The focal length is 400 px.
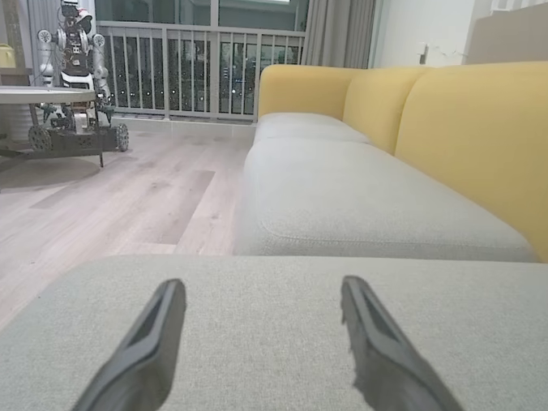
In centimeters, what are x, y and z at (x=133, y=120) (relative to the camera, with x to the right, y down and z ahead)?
(-142.3, -85.5, 408.6)

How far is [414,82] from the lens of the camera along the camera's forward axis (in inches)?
68.42

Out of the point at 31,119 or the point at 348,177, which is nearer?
the point at 348,177

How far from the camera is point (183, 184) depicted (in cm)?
227.3

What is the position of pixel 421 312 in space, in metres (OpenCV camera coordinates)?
(0.149, 0.108, 0.393)

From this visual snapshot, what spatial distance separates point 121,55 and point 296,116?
234.1 centimetres

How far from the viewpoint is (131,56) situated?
13.351 ft

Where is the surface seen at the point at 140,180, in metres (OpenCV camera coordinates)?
(-0.765, -0.142, 2.283)

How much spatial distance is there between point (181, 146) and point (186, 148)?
15.2cm

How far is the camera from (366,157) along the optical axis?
1.35 metres

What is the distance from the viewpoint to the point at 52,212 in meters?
1.69

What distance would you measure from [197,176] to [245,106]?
1.91 m

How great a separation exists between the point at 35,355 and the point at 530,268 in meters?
0.60

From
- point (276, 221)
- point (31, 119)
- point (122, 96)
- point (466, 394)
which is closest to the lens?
point (466, 394)

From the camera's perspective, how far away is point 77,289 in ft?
1.40

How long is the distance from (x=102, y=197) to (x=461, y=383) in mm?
1925

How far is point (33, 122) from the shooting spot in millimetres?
2850

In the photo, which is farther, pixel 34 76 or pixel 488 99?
pixel 34 76

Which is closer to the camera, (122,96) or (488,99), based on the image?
(488,99)

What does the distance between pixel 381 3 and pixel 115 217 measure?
9.859ft

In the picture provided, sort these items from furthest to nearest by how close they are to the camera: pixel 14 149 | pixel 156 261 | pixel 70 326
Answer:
1. pixel 14 149
2. pixel 156 261
3. pixel 70 326

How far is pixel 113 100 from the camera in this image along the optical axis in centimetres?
415.4

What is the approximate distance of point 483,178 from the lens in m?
1.04
